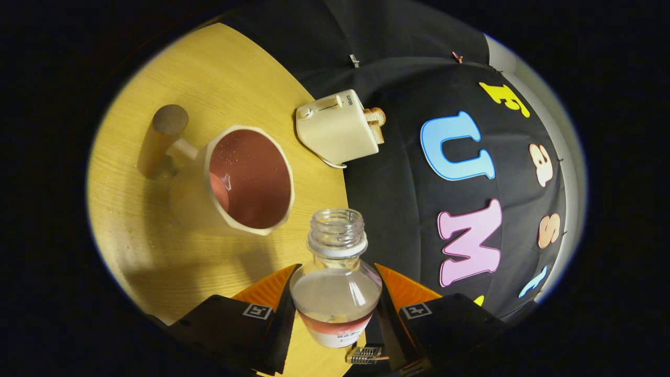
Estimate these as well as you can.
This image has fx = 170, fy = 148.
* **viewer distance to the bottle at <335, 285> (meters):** 0.089
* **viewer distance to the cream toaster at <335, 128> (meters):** 0.332
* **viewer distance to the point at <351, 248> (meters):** 0.087
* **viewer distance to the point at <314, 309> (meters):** 0.081
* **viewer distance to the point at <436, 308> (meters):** 0.059
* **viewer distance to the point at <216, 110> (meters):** 0.162
